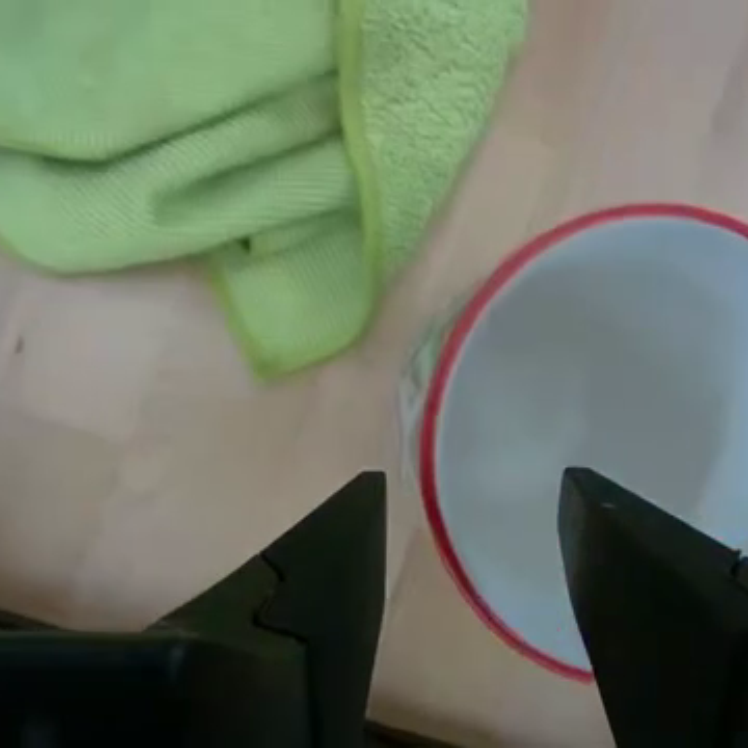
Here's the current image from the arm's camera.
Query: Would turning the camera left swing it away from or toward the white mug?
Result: away from
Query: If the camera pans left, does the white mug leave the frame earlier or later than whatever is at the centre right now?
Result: earlier
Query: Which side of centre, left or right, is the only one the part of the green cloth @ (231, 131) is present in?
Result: left
